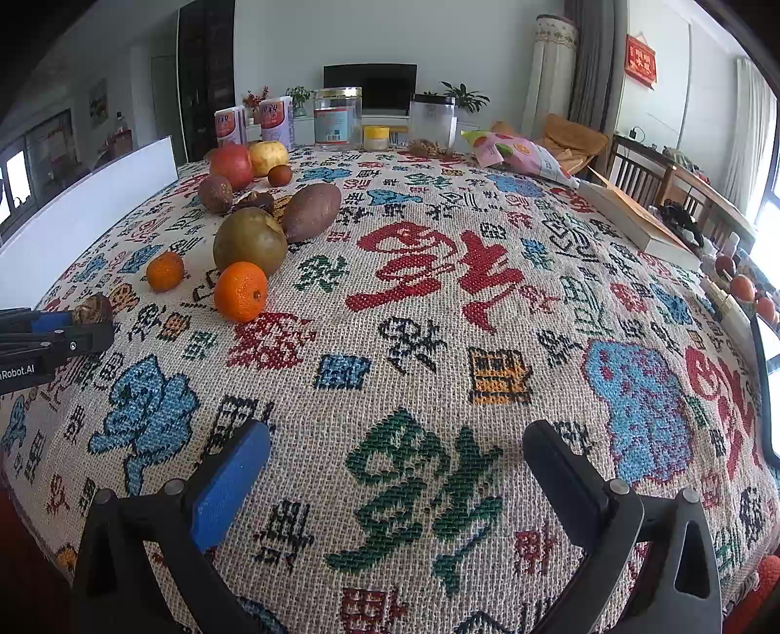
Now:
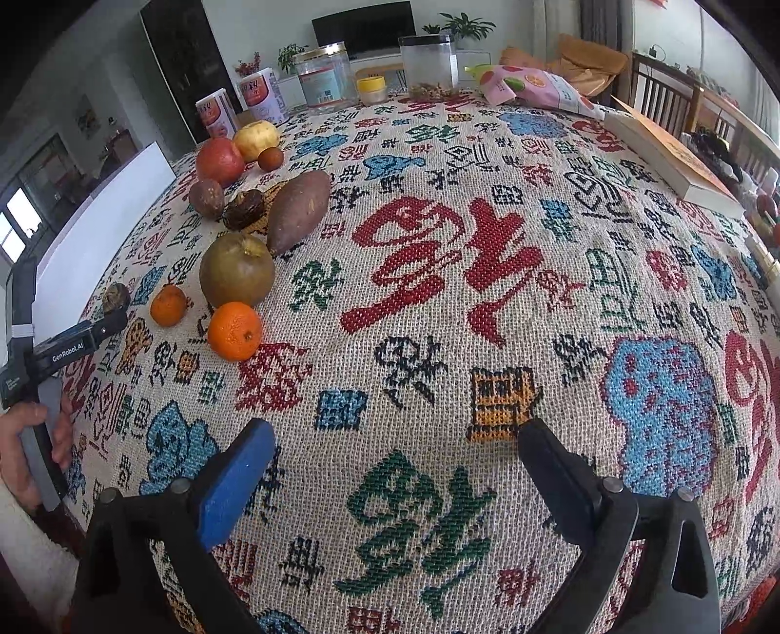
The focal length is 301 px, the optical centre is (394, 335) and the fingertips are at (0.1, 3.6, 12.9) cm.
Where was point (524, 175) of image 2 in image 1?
[508, 218]
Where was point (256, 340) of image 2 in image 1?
[260, 305]
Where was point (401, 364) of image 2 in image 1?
[404, 338]
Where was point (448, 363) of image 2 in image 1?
[447, 341]
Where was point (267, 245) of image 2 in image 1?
[283, 229]
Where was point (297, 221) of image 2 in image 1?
[312, 218]
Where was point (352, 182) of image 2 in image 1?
[357, 205]
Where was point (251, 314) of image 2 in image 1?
[263, 278]
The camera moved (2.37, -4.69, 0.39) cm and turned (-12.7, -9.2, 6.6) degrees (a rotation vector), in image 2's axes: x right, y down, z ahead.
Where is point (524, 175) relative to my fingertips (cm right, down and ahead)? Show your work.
In image 1: (508, 218)
Lens distortion: too large to triangulate
Estimated depth ≈ 19.5 cm
Right of the camera ≈ 10.1 cm
Down from the camera ≈ -12.5 cm
From the fingertips = (right, down, depth) − fingertips = (10.1, -12.5, 19.5) − (0.1, 3.6, 12.9) = (10.0, -16.1, 6.6) cm
Would the fingertips close on that exact spot? no
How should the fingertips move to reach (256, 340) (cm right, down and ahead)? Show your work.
In image 1: (260, 305)
Lens distortion: small
Corrected for the turn = (260, 305) rotated by (12.7, 9.2, -6.6) degrees = (304, 252)
Disparity in y = 252 − 340 = -88 px
Pixels from centre = 252 − 335 = -83 px
Depth = (focal length × move down − pixels from centre × move ahead) ÷ disparity = (301 × (-4.69) − (-83) × 0.39) ÷ (-88) = (-1411.69 − (-32.37)) ÷ (-88) = -1379.32 ÷ (-88) = 15.7 cm
Right of the camera ≈ -7.8 cm
Down from the camera ≈ 0.3 cm
From the fingertips = (right, down, depth) − fingertips = (-7.8, 0.3, 15.7) − (0.1, 3.6, 12.9) = (-7.9, -3.3, 2.8) cm
Would the fingertips close on that exact spot? no
